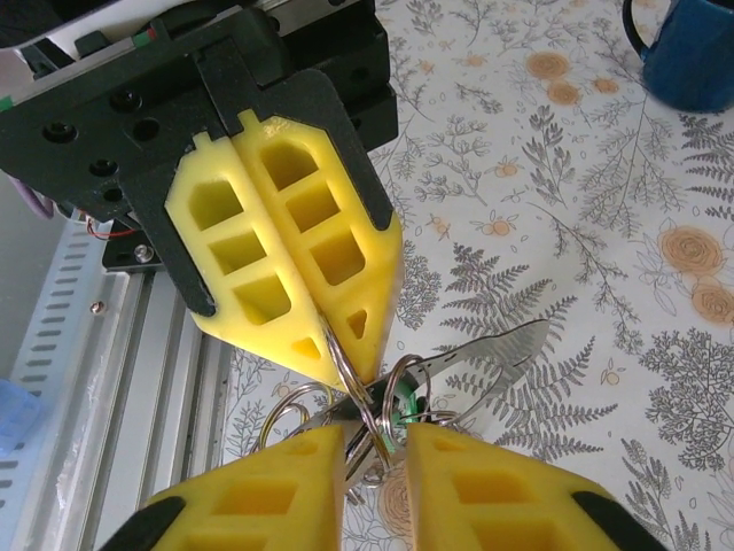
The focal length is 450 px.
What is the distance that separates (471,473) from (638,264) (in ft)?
0.960

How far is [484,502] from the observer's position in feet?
0.238

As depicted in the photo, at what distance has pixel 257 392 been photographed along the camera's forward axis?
0.938ft

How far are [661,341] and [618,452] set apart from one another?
78mm

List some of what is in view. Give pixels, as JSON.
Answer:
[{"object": "green key", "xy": [403, 405]}, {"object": "keyring", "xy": [364, 400]}]

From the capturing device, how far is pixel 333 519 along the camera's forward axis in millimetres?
70

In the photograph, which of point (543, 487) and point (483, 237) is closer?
point (543, 487)

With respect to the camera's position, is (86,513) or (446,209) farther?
(446,209)

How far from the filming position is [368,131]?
0.496 ft

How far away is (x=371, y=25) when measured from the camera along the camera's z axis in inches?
4.97

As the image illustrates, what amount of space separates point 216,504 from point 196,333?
26.7 centimetres

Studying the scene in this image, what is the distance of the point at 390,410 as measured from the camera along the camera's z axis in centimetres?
10.3

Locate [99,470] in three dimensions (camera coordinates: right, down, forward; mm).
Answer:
(-165, 119, 270)

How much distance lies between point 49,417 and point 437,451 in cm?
31.2

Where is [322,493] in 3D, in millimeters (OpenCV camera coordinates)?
(-7, 32, 65)

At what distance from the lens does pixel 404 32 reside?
1.512 feet

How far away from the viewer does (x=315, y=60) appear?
0.126 m

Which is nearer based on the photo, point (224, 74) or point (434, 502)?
point (434, 502)
